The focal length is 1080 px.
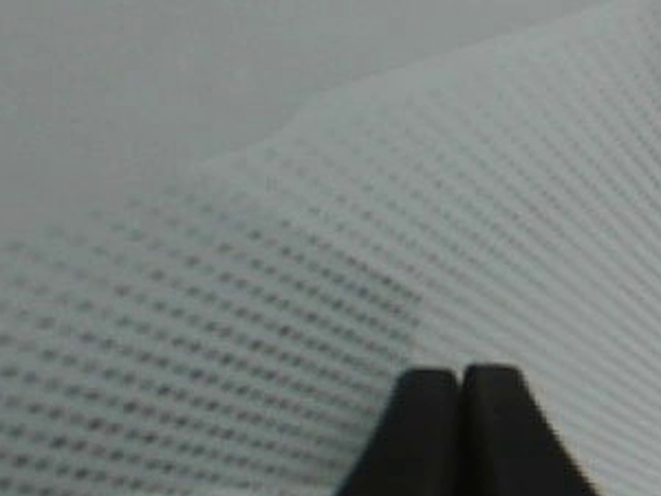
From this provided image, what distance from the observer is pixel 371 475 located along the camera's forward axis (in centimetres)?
9.4

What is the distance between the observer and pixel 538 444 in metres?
0.098

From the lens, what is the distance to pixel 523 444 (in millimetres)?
98

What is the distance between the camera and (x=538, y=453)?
9.7 centimetres

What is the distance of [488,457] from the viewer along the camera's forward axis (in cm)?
9.6

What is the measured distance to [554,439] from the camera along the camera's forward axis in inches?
3.90

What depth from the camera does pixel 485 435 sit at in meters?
0.100
